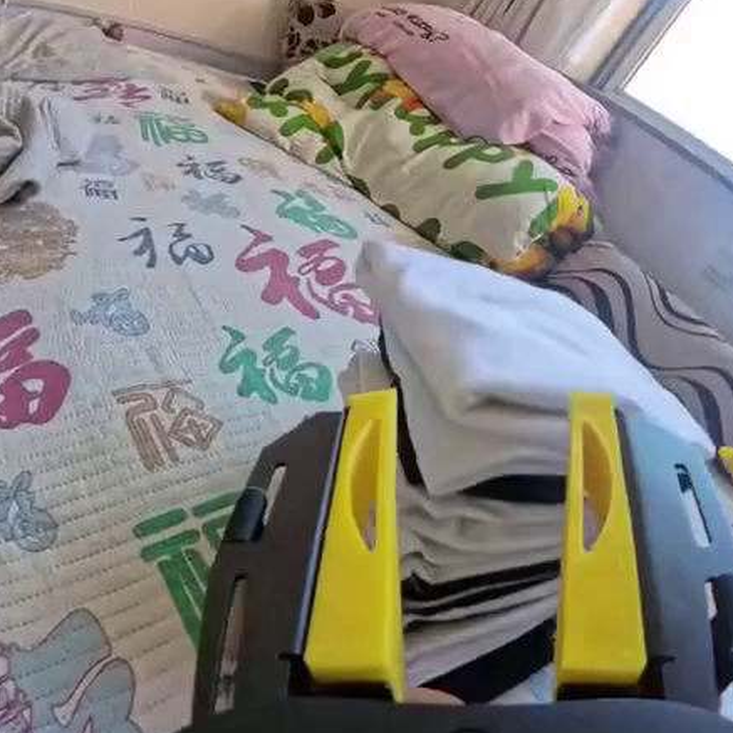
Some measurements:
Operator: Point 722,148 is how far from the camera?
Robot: approximately 115.1 centimetres
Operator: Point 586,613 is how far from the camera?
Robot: approximately 6.0 centimetres
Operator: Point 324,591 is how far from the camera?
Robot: approximately 7.3 centimetres
